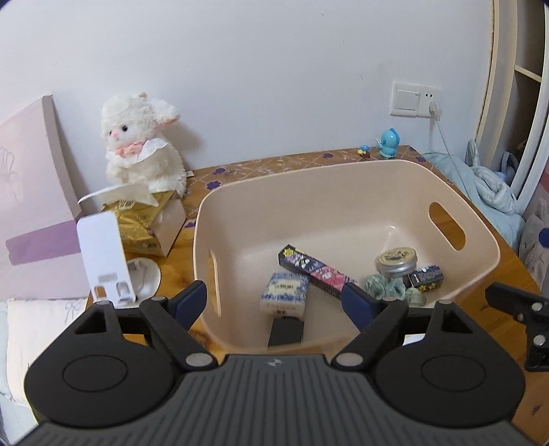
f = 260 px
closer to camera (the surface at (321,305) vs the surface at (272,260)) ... The surface at (321,305).
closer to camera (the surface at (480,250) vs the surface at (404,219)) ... The surface at (480,250).
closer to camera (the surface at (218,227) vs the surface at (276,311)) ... The surface at (276,311).
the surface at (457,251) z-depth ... 257 mm.
